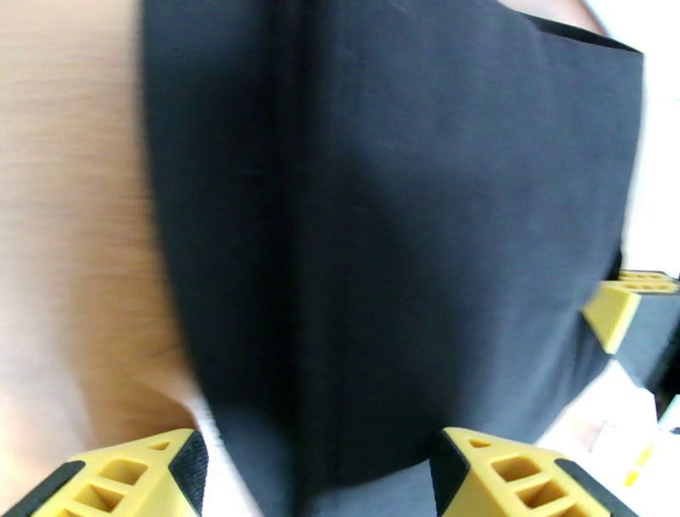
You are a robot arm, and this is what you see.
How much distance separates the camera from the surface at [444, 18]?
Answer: 79 mm
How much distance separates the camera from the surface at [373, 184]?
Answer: 86 mm
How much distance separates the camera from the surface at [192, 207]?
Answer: 77 mm
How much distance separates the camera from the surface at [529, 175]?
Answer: 109 mm
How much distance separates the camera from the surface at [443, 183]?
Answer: 94 mm
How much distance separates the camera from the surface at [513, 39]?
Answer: 90 mm
